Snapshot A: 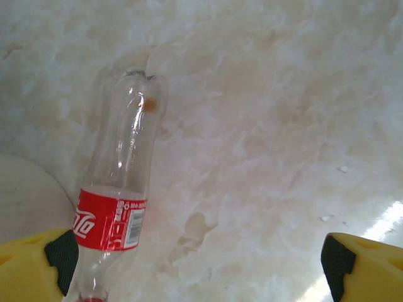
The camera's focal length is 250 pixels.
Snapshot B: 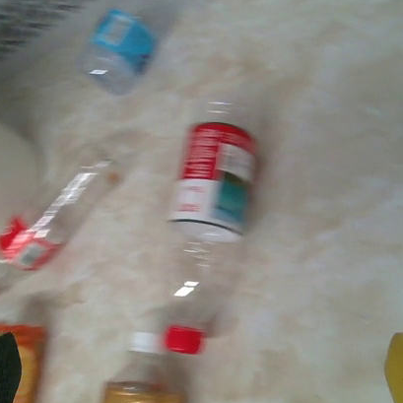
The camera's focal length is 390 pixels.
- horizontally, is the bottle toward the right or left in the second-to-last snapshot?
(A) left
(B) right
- A
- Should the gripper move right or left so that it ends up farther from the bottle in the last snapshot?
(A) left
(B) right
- B
